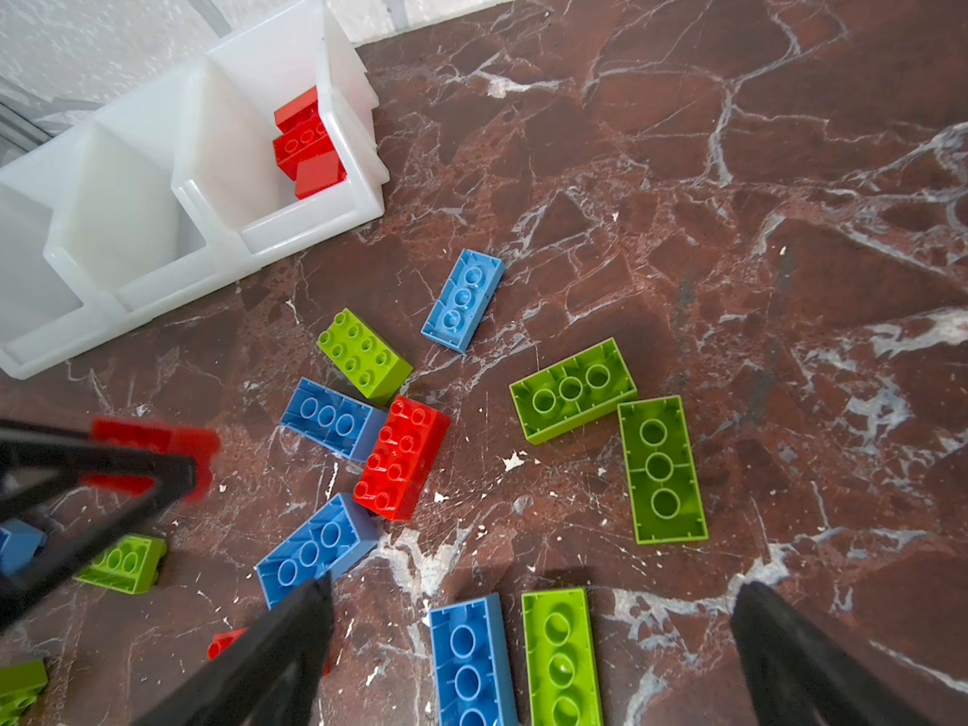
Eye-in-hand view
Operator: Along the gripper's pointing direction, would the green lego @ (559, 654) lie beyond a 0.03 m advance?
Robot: yes
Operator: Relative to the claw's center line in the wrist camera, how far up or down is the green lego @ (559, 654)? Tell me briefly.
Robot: 0.115 m down in the tool frame.
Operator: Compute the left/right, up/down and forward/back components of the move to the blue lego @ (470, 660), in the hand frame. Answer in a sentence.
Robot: Move the gripper 0.026 m left, 0.124 m down and 0.057 m forward.
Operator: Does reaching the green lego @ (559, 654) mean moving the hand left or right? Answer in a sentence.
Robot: I'm going with right.
